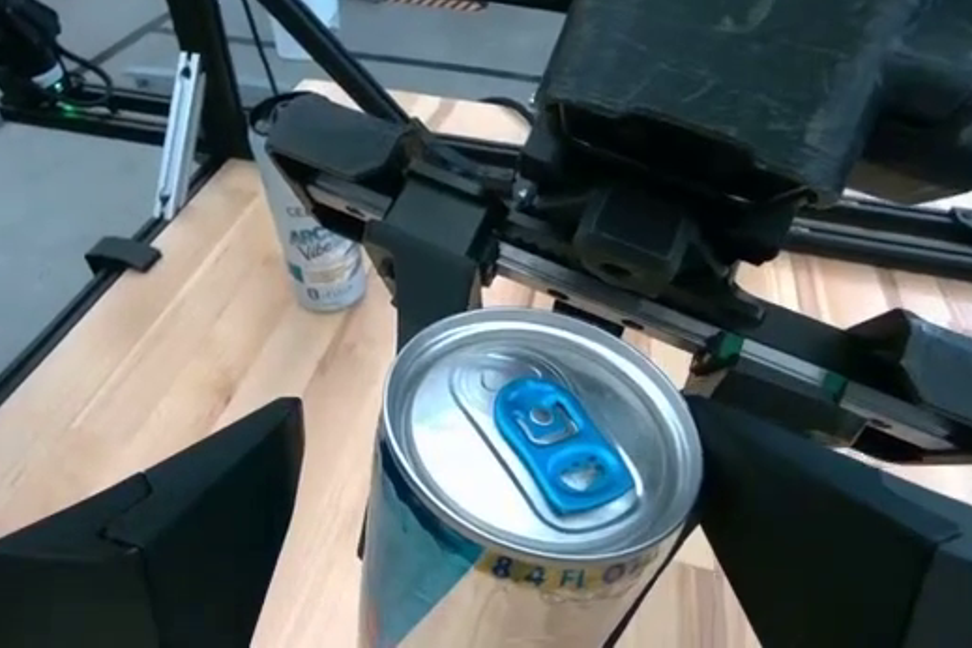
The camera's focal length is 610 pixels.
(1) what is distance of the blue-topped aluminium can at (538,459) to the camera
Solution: 3.5 inches.
